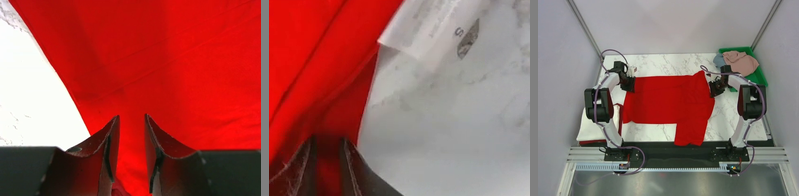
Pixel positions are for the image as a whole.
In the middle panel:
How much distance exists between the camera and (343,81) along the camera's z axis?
0.14 m

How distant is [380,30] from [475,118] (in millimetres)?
48

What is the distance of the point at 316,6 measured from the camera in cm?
12.5

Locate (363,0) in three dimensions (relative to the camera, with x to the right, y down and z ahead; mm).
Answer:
(-12, -33, 124)

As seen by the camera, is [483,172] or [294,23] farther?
[483,172]

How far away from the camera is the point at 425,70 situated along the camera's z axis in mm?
135

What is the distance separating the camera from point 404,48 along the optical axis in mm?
132

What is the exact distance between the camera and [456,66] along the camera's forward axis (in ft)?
0.44

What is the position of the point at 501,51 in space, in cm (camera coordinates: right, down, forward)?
(3.3, -1.6, 13.1)

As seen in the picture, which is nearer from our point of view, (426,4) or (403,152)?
(426,4)

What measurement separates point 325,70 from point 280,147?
0.131 ft

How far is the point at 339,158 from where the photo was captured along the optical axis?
144mm

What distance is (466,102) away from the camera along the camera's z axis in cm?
14.0

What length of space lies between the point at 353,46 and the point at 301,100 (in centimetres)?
2.9

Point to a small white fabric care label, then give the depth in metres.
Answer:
(433, 11), 0.126 metres

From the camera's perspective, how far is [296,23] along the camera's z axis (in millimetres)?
127

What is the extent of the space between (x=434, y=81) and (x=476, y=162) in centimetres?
3.8
